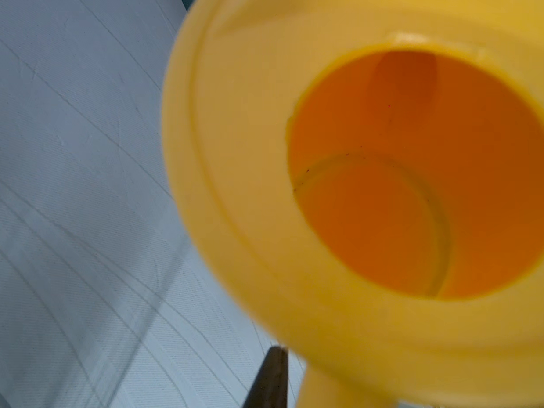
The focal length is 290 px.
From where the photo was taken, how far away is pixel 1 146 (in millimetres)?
323

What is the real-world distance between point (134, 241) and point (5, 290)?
10.9 cm

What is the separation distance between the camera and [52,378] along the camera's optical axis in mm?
320

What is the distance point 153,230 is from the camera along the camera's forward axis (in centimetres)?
38.3

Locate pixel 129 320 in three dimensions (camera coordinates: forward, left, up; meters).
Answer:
(0.359, 0.156, -0.122)

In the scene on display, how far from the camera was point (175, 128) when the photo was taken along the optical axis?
6.9cm

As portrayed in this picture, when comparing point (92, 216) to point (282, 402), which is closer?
point (282, 402)

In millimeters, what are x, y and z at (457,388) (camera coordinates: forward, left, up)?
(46, -31, -29)

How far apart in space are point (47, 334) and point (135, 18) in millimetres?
359

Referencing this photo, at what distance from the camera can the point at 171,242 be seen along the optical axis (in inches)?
15.44

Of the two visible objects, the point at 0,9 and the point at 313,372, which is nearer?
the point at 313,372

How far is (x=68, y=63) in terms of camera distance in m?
0.362

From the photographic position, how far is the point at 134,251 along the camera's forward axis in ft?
1.211

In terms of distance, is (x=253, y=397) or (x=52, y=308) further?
(x=52, y=308)

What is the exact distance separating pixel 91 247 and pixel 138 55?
0.232 meters

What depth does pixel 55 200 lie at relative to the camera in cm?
33.7

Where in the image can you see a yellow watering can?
(421, 197)

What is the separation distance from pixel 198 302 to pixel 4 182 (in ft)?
0.740
